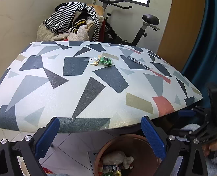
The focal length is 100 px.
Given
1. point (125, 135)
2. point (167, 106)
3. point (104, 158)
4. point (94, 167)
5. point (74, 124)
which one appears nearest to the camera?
point (74, 124)

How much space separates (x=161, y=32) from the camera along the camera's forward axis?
107.1cm

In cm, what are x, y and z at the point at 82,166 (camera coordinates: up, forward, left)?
(-48.5, 46.5, 14.7)

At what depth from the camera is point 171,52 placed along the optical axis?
0.70 meters

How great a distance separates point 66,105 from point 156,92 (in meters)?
0.29

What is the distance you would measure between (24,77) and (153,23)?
1.21 meters

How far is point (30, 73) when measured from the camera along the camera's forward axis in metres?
0.27

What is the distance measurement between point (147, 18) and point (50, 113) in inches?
46.33

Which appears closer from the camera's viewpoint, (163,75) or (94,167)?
(94,167)

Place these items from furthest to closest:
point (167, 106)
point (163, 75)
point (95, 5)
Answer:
point (95, 5), point (163, 75), point (167, 106)

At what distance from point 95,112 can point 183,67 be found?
0.88 metres

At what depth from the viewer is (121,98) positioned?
0.899 feet

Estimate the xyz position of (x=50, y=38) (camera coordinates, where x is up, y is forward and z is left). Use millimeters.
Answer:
(461, 724, 518)

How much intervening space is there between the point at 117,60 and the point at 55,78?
284 millimetres

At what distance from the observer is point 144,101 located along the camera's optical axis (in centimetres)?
28.3

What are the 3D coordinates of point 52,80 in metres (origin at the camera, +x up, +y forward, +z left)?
(0.024, 0.270, 0.171)

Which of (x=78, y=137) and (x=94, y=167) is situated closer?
(x=94, y=167)

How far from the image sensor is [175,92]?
35.9cm

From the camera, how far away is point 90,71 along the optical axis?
1.129ft

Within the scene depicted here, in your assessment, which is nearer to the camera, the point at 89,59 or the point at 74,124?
the point at 74,124

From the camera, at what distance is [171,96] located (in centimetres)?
33.0

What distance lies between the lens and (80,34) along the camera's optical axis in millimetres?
684

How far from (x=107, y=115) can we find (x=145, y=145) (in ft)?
0.89
